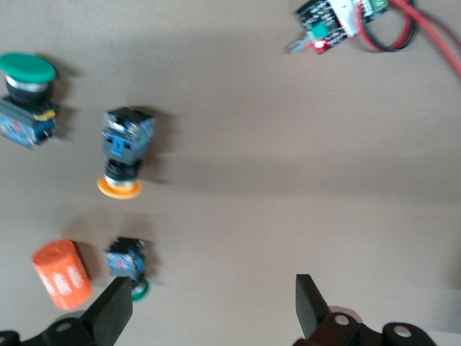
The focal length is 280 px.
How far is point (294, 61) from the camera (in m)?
0.212
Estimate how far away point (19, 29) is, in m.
0.238
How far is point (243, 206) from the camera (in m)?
0.286
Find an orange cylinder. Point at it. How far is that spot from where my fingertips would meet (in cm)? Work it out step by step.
Where the fingertips would meet: at (215, 281), depth ≈ 16.4 cm
Orange cylinder: at (62, 275), depth ≈ 34.2 cm
Ahead = object depth - fingertip depth = 34.2 - 16.4 = 17.8 cm
Right of the fingertips ≈ -20.0 cm
Down from the fingertips ≈ 6.1 cm
Straight-line distance = √(ahead² + right² + down²) = √(17.8² + (-20.0)² + 6.1²) = 27.5 cm
